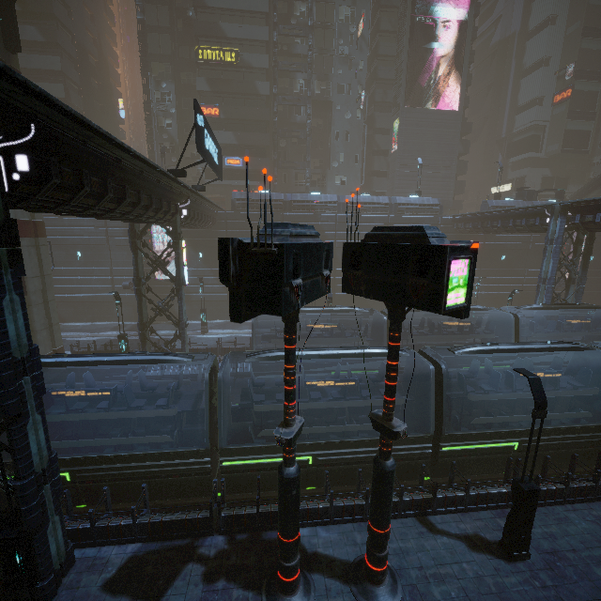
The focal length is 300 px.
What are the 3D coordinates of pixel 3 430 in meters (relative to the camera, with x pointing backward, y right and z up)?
(-7.53, -7.45, -3.26)

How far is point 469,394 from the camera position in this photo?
38.4 ft

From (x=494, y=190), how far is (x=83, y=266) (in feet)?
235

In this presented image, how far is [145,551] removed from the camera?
910cm

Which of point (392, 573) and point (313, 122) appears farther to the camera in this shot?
point (313, 122)

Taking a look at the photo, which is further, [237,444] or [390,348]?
[237,444]

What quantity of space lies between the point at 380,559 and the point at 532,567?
16.1 ft

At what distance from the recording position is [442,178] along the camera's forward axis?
147 feet

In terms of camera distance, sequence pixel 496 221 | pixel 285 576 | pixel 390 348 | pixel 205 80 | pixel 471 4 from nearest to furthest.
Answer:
pixel 390 348 < pixel 285 576 < pixel 496 221 < pixel 205 80 < pixel 471 4

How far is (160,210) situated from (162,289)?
64.2 ft

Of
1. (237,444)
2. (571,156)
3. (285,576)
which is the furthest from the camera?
(571,156)

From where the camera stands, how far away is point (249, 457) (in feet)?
35.3

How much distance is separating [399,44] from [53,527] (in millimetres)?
57914

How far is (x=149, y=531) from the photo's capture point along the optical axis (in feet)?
30.6

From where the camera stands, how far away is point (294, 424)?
7020 millimetres

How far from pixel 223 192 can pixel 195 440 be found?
125 feet

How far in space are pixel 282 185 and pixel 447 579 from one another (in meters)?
43.6

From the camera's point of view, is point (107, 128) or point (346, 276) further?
point (107, 128)

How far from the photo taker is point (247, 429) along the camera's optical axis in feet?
41.9

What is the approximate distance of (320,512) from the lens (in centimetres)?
991

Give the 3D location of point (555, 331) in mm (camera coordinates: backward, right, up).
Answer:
(-20906, 17738, -2189)

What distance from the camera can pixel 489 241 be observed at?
35.9 meters

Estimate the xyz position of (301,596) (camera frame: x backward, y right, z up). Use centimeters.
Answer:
(-784, 4, -773)
